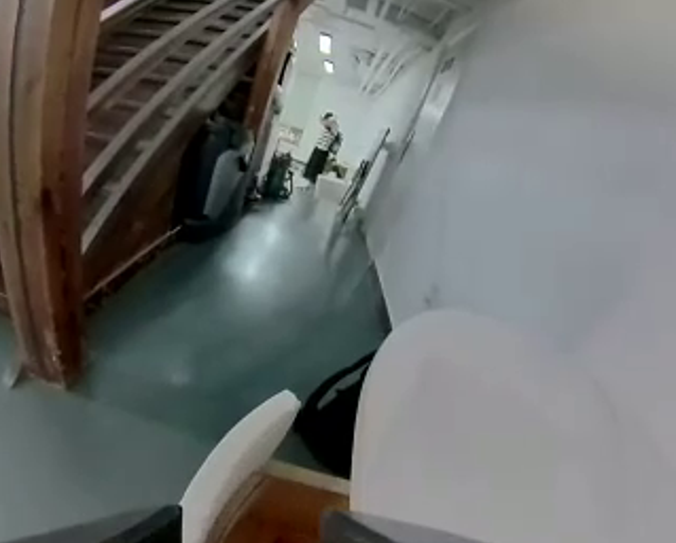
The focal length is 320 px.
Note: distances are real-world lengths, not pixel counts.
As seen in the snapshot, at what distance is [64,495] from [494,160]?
205.1 cm

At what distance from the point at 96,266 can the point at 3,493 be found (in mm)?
931

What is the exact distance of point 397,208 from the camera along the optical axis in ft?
9.595

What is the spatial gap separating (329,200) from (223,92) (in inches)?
118.12

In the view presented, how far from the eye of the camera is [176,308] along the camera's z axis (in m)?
1.418

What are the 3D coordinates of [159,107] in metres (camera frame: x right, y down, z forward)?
(-0.686, -0.726, 1.196)

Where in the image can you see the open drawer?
(223, 482)

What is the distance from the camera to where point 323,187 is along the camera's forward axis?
194.79 inches

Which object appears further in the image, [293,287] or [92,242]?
[293,287]

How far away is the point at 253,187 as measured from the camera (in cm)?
317.7

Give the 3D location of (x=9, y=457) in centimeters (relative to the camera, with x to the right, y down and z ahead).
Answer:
(-89.8, 47.0, 48.7)

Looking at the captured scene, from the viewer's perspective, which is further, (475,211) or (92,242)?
(475,211)

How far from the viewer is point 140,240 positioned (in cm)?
149.6

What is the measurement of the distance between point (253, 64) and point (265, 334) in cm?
212.3

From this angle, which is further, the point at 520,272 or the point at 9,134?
the point at 520,272

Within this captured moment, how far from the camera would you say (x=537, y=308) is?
0.883m

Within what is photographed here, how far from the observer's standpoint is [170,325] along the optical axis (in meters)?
1.294

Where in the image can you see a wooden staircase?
(104, 58)

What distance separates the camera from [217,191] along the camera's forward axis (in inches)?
79.86
